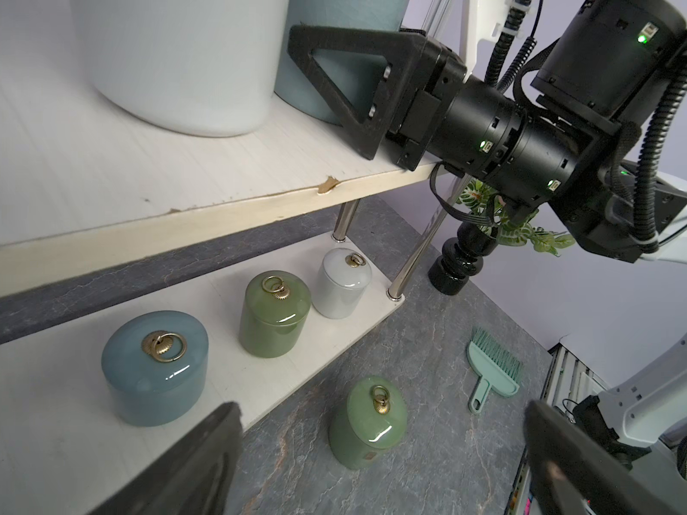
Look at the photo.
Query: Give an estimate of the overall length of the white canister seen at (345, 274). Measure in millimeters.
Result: 99 millimeters
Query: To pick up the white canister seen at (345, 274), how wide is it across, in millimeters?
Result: 67 millimeters
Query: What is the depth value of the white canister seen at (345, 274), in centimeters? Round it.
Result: 40 centimeters
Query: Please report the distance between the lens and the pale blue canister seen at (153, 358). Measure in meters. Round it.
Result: 0.24 meters
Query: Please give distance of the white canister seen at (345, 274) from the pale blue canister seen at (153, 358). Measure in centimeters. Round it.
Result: 22 centimeters
